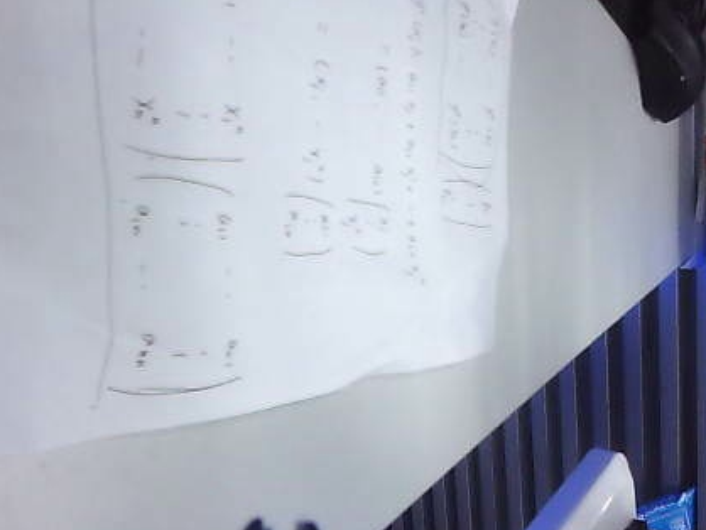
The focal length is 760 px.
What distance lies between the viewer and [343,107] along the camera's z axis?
0.313m

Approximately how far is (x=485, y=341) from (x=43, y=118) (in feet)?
0.915

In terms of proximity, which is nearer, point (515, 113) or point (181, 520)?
point (181, 520)

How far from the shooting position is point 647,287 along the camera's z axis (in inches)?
25.45

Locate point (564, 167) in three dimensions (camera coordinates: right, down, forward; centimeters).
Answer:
(13.8, -6.4, 49.8)

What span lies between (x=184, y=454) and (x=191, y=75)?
0.414 ft

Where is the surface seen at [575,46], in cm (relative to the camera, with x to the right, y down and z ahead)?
(14.6, -14.4, 49.9)

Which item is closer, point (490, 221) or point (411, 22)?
point (411, 22)

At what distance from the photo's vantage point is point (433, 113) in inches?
14.46

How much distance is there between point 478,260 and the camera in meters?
0.411

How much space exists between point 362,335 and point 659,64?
384mm

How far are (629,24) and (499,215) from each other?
0.241 metres

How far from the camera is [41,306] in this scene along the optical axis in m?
0.215

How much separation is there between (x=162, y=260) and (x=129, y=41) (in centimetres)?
6.9

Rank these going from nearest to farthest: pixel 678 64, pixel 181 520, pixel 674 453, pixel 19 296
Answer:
pixel 19 296
pixel 181 520
pixel 678 64
pixel 674 453

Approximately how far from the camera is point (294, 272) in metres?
0.296

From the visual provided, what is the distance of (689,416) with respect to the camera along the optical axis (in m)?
1.053

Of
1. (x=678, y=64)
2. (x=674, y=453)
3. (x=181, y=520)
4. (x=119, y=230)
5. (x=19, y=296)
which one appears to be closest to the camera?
(x=19, y=296)

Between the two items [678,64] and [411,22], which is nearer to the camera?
[411,22]

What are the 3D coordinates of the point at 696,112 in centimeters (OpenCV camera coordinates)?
(31.9, -14.2, 70.7)

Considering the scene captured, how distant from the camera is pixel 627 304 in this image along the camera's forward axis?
0.608m

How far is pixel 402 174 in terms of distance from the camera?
1.151 feet

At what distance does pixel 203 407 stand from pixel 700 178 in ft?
2.020
